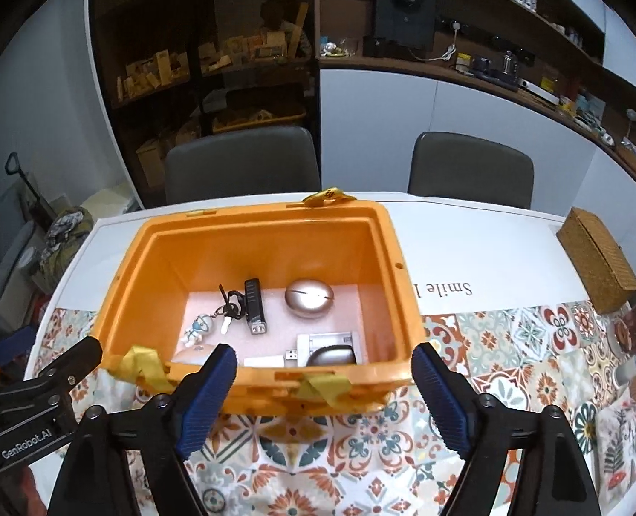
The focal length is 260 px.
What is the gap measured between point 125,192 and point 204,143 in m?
1.02

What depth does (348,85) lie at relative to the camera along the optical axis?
0.69 m

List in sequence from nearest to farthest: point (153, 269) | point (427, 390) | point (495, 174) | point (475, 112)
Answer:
point (427, 390) < point (153, 269) < point (495, 174) < point (475, 112)

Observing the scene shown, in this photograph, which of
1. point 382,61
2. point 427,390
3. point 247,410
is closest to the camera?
point 427,390

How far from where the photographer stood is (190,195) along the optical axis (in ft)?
1.92

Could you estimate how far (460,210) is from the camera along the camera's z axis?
516 mm

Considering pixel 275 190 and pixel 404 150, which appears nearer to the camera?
pixel 275 190

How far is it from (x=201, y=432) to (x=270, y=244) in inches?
9.67

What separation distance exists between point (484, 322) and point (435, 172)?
34.6 cm

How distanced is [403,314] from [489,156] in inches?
21.74

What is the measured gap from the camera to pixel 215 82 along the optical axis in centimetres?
128.2

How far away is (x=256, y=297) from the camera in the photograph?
0.32m

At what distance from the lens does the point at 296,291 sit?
1.089 feet

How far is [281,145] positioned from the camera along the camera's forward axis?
0.55 m

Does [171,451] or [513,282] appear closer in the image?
[171,451]

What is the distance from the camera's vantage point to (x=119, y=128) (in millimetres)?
774

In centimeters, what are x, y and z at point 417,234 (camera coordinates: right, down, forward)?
(18.2, -4.5, 46.0)

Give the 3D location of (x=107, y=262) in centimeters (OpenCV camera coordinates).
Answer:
(-46.5, -0.2, 44.3)

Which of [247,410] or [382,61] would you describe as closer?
[247,410]

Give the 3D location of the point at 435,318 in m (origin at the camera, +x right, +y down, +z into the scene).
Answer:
(0.167, 0.084, 0.343)

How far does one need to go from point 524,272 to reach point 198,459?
24.06 inches

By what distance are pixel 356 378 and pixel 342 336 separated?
16.3cm

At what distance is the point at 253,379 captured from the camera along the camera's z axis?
6.13 inches
